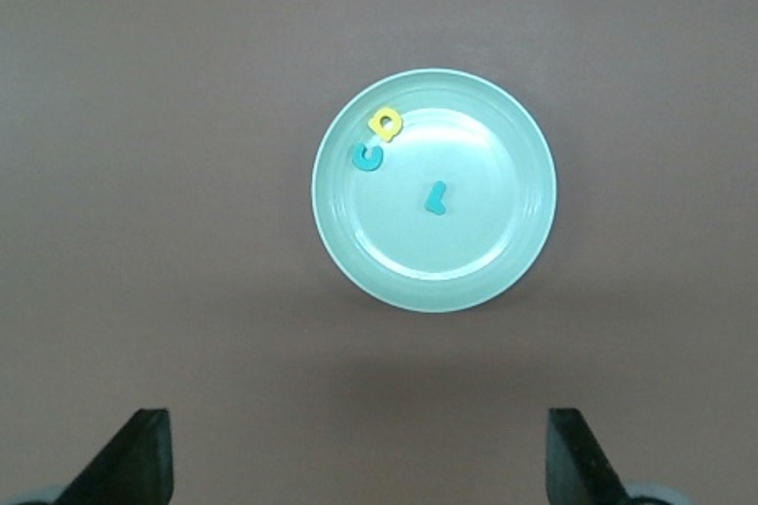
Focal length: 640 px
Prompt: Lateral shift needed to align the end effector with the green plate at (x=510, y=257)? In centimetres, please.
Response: Probably 9.9 cm to the right.

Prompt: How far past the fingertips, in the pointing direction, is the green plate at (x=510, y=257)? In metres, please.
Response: Close to 0.356 m.

